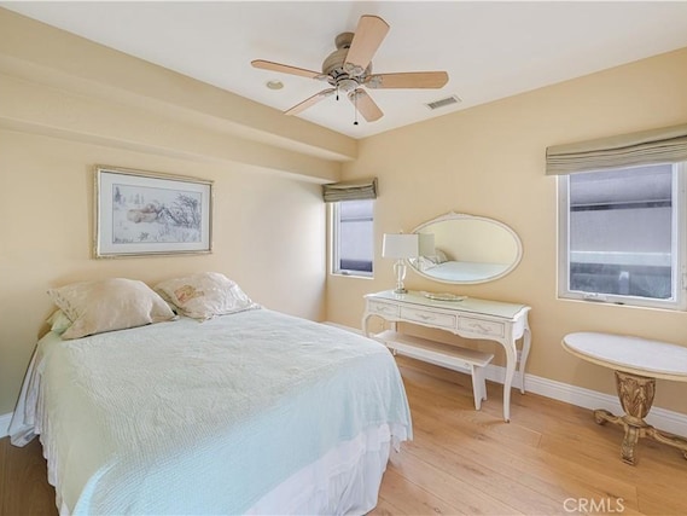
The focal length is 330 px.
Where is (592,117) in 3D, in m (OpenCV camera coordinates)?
(1.89, -1.06, 2.51)

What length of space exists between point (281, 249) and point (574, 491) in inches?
128

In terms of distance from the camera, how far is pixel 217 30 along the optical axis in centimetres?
194

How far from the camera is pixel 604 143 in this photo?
94.8 inches

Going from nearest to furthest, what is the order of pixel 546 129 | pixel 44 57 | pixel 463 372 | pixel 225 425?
pixel 225 425, pixel 44 57, pixel 546 129, pixel 463 372

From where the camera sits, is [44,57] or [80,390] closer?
[80,390]

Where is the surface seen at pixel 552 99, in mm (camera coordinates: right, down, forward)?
(1693, -1283, 2677)

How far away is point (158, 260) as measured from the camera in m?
2.93

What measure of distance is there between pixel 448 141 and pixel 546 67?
3.34ft

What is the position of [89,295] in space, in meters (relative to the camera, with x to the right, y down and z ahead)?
(-1.76, 0.26, 2.24)

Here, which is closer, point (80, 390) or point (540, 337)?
point (80, 390)

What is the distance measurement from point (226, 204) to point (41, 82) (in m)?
1.64

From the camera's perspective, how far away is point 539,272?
2801 mm

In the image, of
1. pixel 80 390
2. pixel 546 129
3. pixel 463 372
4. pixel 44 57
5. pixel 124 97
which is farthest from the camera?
pixel 463 372

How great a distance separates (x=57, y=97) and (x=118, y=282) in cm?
130

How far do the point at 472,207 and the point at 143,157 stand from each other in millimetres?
3016

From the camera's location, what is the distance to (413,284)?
3643mm

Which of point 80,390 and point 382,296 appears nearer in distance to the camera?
point 80,390

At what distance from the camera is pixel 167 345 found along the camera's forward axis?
1968mm

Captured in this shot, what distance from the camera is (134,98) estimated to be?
2.27 meters

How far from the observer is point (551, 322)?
108 inches

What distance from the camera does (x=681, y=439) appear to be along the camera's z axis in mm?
2140

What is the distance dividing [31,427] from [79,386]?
1239 millimetres
